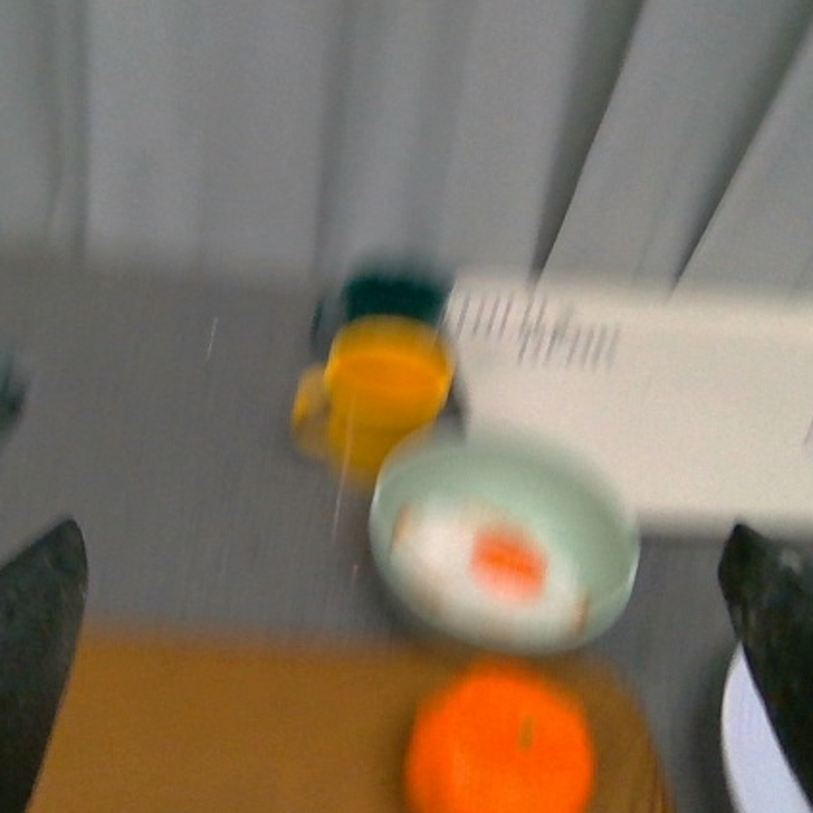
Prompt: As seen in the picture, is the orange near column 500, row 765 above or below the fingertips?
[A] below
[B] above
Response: [A] below

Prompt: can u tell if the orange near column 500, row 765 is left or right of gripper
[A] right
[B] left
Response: [A] right

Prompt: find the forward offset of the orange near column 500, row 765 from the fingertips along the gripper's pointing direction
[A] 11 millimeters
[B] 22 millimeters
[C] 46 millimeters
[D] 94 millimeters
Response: [D] 94 millimeters

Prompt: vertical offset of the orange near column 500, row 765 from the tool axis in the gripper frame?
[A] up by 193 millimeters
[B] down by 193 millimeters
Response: [B] down by 193 millimeters

